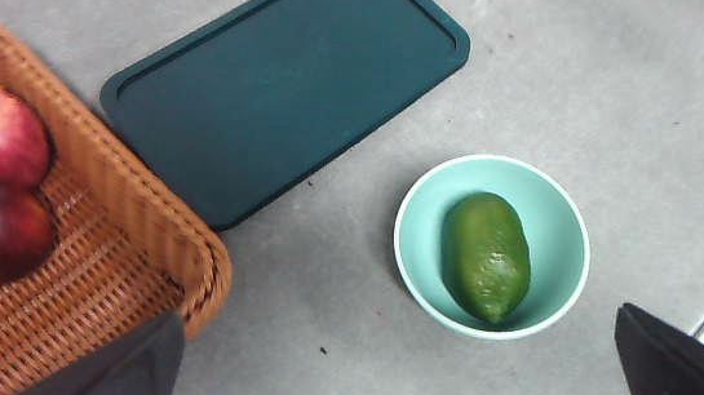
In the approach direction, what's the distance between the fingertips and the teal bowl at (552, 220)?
249 millimetres
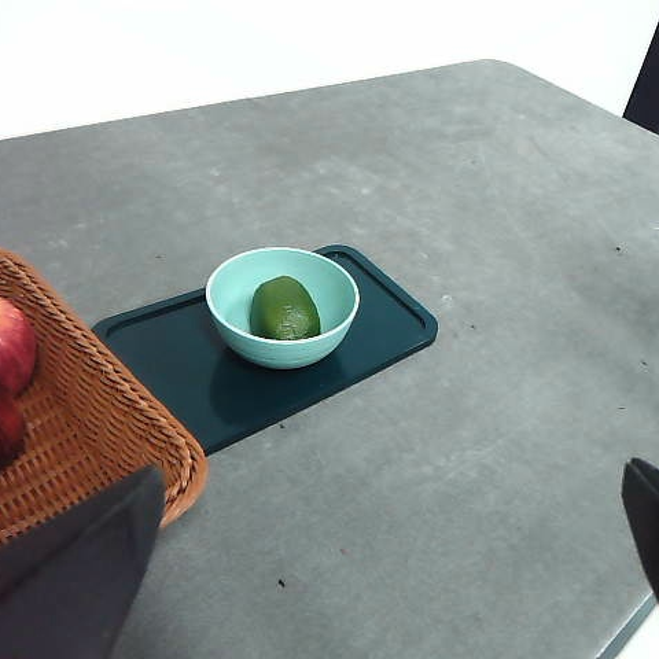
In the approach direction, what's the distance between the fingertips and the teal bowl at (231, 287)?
399 millimetres
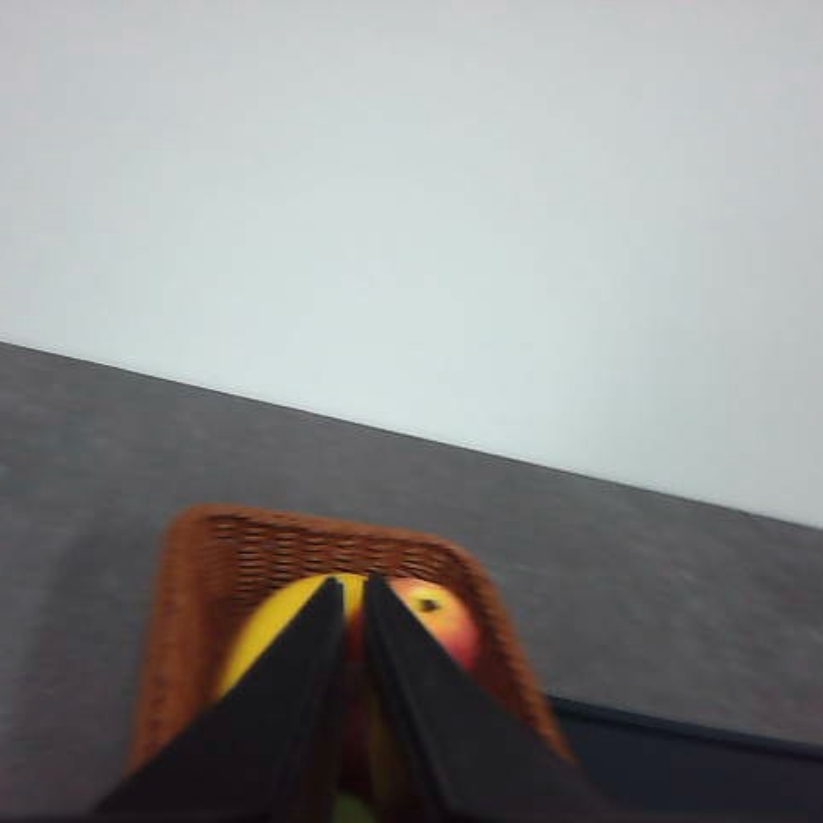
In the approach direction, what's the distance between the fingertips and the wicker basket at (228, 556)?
304 millimetres
